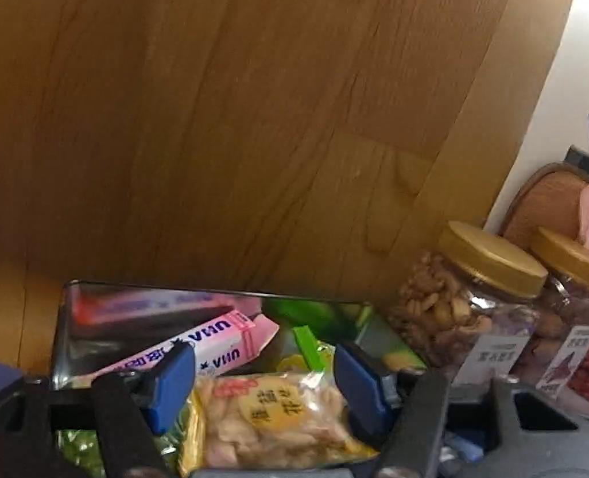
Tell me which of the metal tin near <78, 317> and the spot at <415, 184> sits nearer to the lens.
The metal tin near <78, 317>
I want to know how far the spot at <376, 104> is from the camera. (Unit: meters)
0.268 metres
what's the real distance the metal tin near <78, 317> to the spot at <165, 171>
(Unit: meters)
0.101 metres
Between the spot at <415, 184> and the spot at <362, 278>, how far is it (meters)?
0.088 metres
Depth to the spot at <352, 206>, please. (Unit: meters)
0.306 metres
